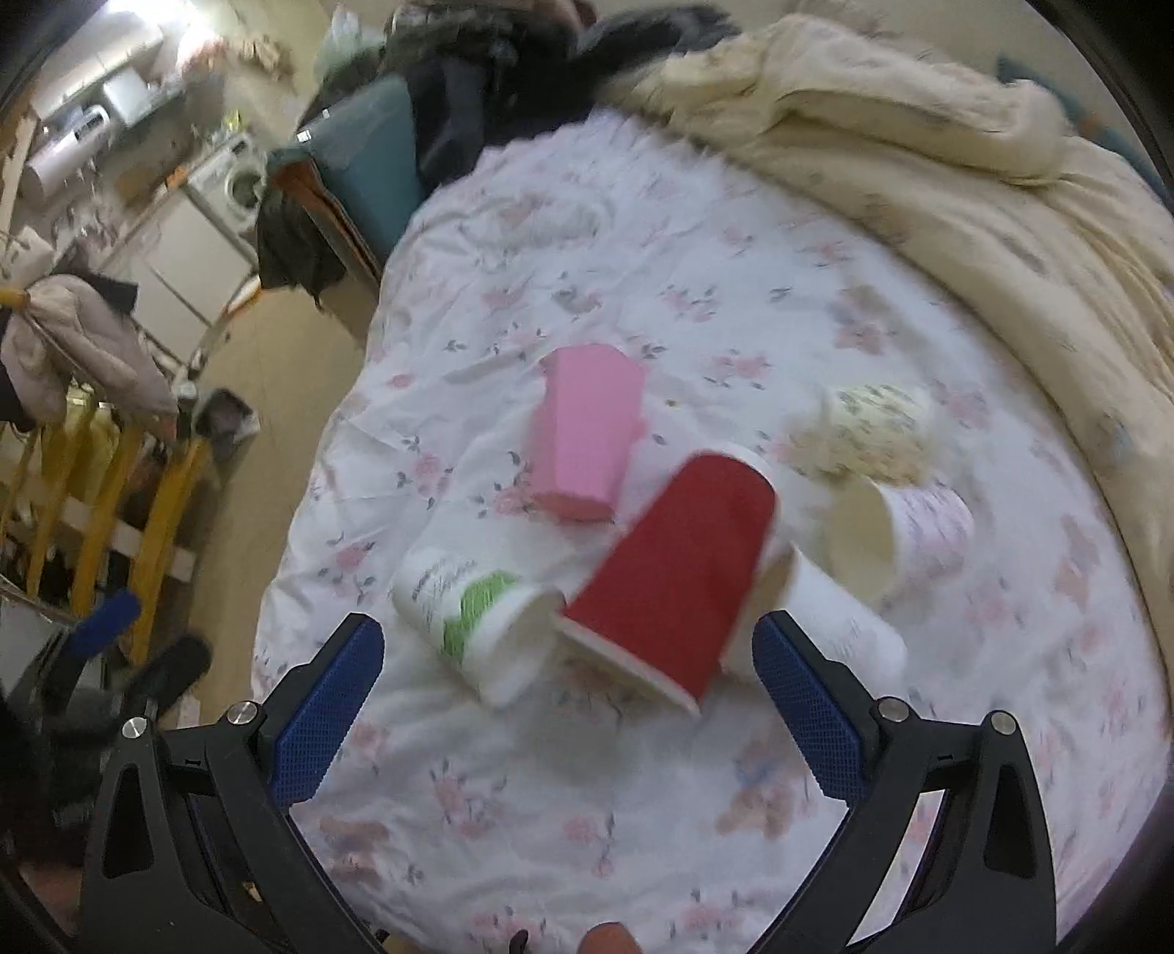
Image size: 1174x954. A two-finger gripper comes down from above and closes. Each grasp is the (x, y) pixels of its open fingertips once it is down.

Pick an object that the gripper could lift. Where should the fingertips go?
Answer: [[531, 433], [650, 440]]

